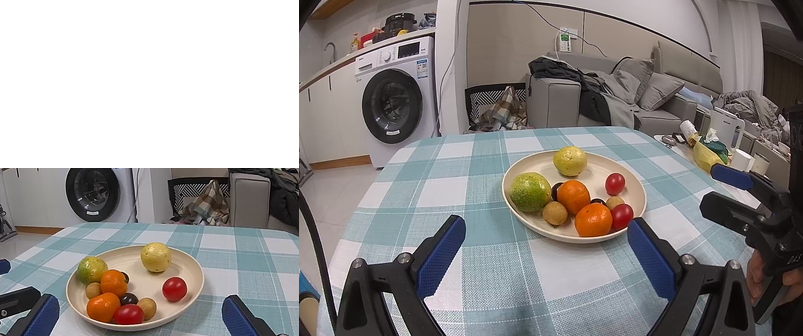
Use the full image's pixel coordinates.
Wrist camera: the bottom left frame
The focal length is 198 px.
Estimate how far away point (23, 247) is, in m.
1.737
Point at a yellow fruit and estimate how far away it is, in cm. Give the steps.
Location: (155, 256)
Edge pixels: (140, 257), (171, 257)
Span in the image = 171 − 140 = 31 px
Real span ≈ 4.9 cm
Distance = focal length × real span / span in the image = 198 × 4.9 / 31 = 31.3 cm
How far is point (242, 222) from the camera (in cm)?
90.2
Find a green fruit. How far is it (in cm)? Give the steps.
Location: (92, 269)
Edge pixels: (82, 283), (99, 257)
Span in the image = √((99 − 82)² + (283 − 257)²) = 31 px
Real span ≈ 4.6 cm
Distance = focal length × real span / span in the image = 198 × 4.6 / 31 = 29.4 cm
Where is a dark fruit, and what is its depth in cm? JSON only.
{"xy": [129, 299], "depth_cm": 23.3}
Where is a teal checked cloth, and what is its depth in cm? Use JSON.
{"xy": [244, 277], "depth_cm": 28.1}
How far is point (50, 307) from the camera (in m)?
0.092
